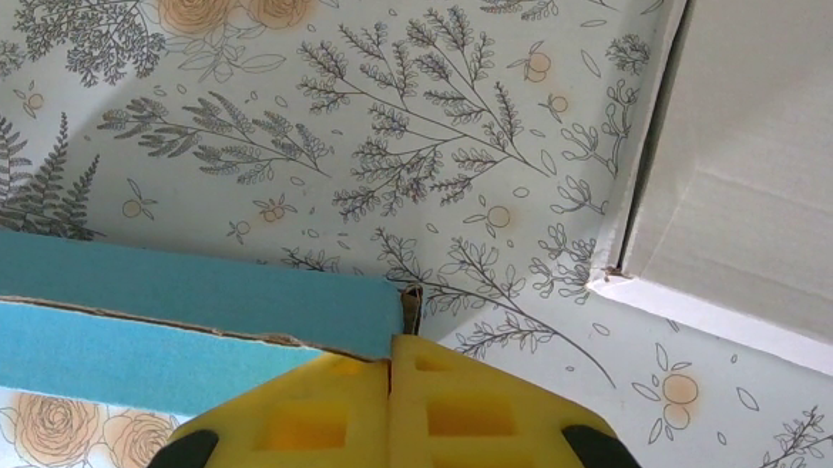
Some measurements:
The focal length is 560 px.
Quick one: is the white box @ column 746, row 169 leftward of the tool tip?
No
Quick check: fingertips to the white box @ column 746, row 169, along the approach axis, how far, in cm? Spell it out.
Ten centimetres
